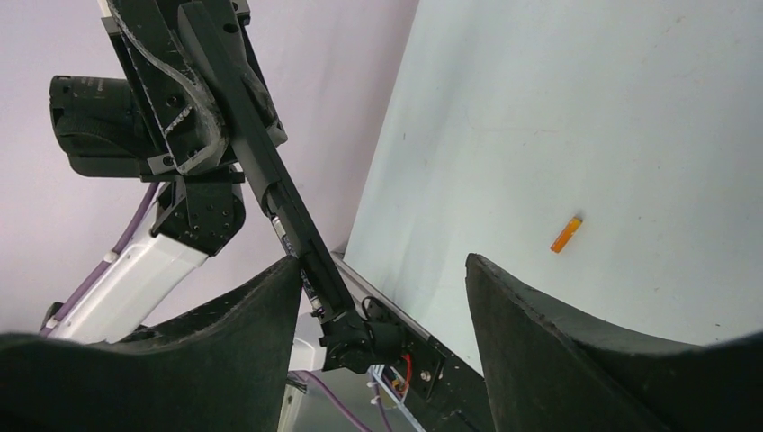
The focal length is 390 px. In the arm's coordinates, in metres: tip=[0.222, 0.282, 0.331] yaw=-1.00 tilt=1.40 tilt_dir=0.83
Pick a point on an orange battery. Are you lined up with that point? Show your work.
Orange battery: at (576, 220)
Spot straight below the gripper: (699, 320)
Offset right in the picture ≈ -0.079 m
Offset up in the picture ≈ 0.110 m
Picture right, in the arm's axes = (cos(yaw), sin(yaw)) = (cos(-1.00), sin(-1.00)) = (0.540, -0.841)
Picture up, in the arm's axes = (-sin(yaw), cos(yaw)) = (0.841, 0.540)
Move = offset right × picture right + offset up × picture up = -0.079 × (0.540, -0.841) + 0.110 × (0.841, 0.540) = (0.050, 0.126) m
New position = tip + move = (0.222, 0.282) + (0.050, 0.126) = (0.272, 0.408) m
Distance to move = √(0.050² + 0.126²) = 0.136 m
Lined up (within 0.02 m)? 0.136 ≥ 0.02, so no
